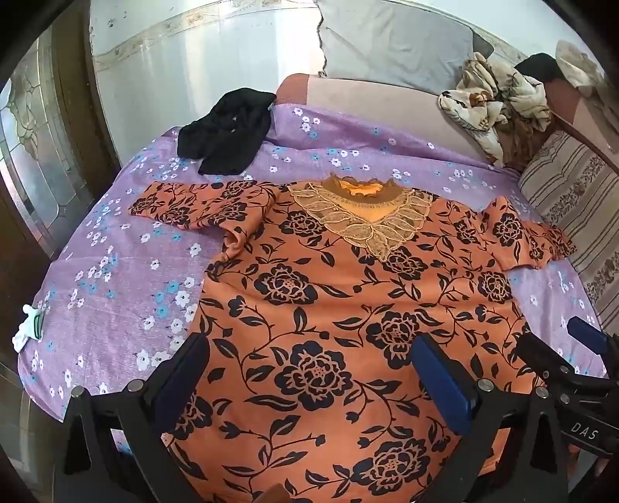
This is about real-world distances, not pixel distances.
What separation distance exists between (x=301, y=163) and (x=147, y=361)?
0.505 m

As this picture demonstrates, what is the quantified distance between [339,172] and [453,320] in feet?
1.298

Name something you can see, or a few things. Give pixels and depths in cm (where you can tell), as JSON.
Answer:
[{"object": "grey pillow", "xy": [391, 43]}, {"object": "bed", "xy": [116, 279], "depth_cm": 30.1}, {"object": "black garment", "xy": [224, 132], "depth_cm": 52.2}]

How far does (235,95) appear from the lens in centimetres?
57.9

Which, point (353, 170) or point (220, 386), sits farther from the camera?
point (353, 170)

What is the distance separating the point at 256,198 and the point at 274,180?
127 mm

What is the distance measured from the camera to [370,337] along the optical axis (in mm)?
242

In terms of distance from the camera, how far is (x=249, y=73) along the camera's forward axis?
668 millimetres

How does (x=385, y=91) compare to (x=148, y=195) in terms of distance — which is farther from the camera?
(x=385, y=91)

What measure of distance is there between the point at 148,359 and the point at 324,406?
211mm

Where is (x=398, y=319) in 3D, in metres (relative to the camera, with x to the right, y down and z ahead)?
(0.104, 0.062, 0.258)

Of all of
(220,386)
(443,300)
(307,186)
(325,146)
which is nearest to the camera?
(220,386)

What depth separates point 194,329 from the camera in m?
0.249

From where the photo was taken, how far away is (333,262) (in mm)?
328

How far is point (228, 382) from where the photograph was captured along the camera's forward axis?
21.3 centimetres

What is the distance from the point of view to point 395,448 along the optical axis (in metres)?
0.167

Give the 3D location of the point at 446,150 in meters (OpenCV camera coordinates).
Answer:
(0.405, -0.339, 0.555)

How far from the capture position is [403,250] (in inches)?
13.74
